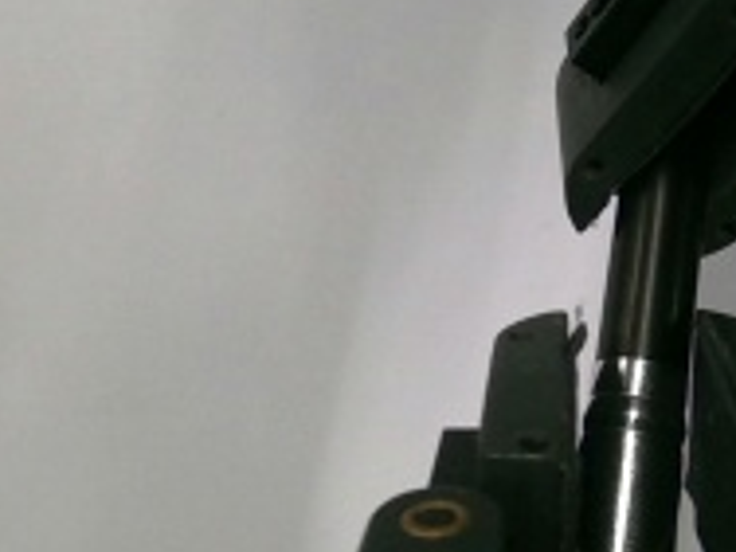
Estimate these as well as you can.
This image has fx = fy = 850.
distance from camera to the spot at (279, 483) in metres?
0.198 m

distance camera the spot at (416, 354)
Use metres.
0.203 m

Distance of the spot at (690, 338) from the lens in metres?
0.099 m

Quick one: depth of the spot at (444, 5) in metres?
0.231 m

Measure the spot at (479, 291) to the spot at (538, 56), straight line. Use metres.
0.066 m

If I'm looking through this camera, how far away is the spot at (127, 229) in metres?
0.222 m

Using depth, how far is the spot at (690, 338) from the spot at (279, 483) in metres?
0.122 m

Guess how far the spot at (538, 56) is from the lens. Use metres.
0.223 m

